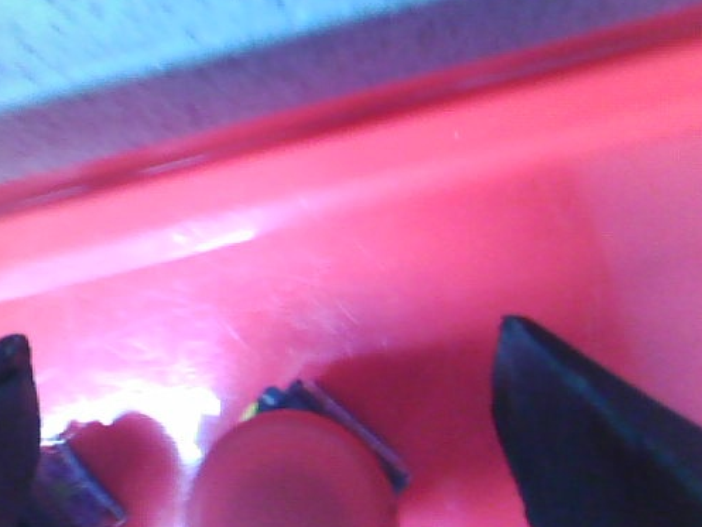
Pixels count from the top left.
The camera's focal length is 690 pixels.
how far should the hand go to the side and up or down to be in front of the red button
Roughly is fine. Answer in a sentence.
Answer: That's 0 centimeters right and 1 centimeter down.
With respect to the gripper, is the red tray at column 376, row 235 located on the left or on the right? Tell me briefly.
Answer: right
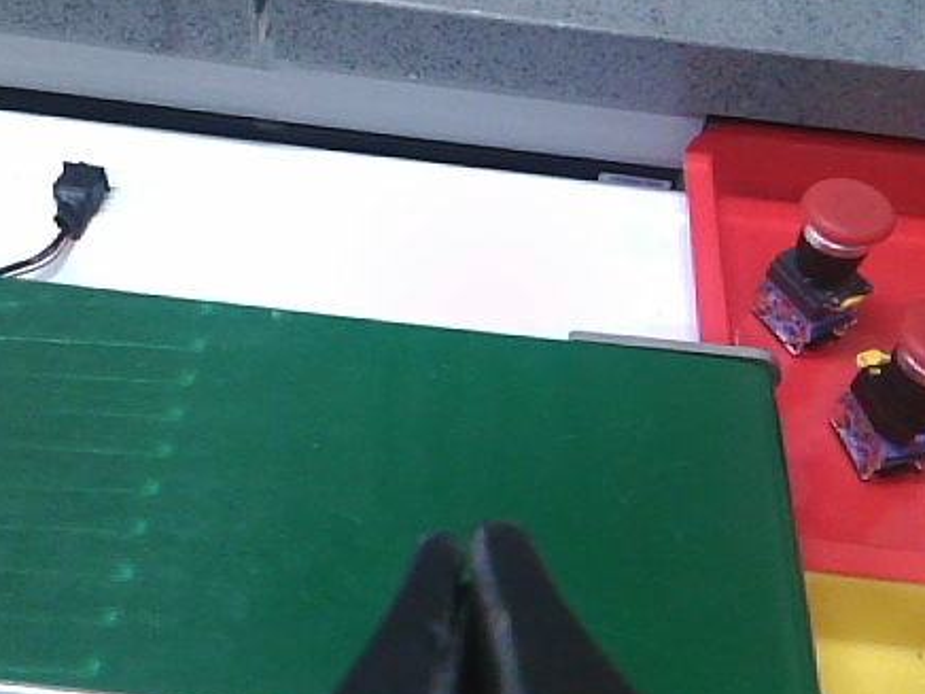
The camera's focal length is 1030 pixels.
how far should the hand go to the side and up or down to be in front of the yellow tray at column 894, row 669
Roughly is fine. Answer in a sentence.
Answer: That's 16 centimeters right and 18 centimeters down.
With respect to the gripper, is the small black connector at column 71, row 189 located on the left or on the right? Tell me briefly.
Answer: left
